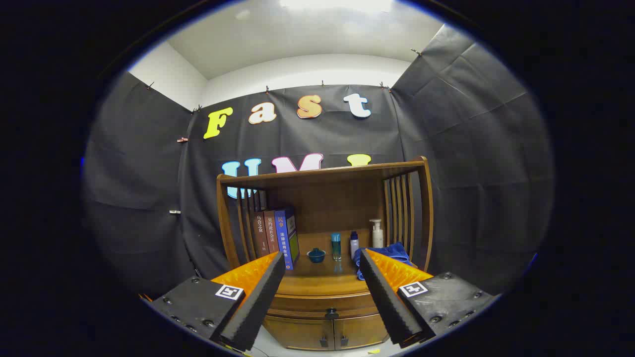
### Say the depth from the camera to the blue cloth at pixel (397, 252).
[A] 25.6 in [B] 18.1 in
[B]

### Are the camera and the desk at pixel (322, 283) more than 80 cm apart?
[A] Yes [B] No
[B]

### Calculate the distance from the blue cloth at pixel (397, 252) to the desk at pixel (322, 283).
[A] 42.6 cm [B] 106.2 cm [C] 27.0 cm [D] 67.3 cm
[C]

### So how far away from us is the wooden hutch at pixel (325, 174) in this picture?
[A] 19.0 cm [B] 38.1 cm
[B]

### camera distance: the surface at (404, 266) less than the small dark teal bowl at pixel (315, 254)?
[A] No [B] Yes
[B]

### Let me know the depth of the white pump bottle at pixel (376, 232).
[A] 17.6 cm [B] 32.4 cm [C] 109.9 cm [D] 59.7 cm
[D]

